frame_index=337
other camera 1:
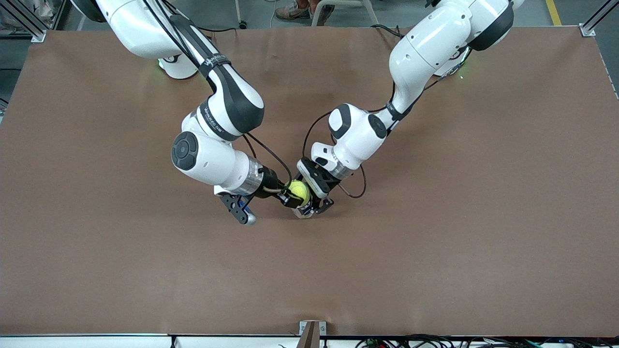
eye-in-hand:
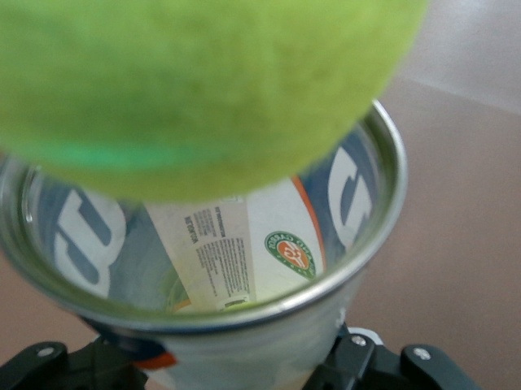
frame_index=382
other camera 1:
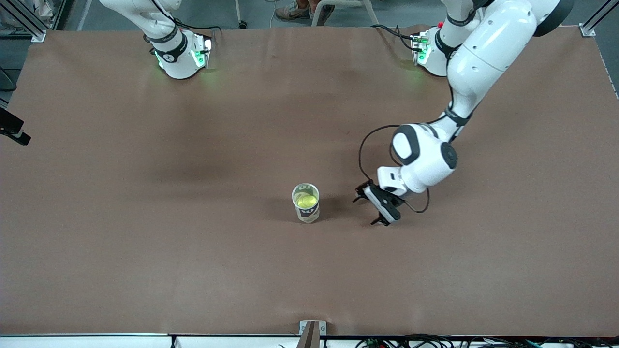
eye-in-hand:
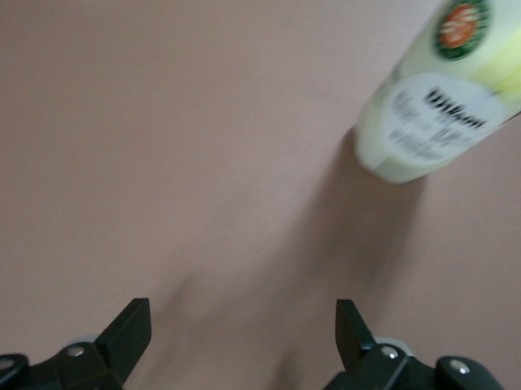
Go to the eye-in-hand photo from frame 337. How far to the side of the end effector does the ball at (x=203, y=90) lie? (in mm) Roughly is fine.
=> 6 mm left
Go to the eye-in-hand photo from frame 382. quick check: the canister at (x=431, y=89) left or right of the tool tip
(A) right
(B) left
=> A
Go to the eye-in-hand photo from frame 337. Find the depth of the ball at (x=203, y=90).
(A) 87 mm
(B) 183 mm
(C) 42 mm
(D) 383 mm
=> A
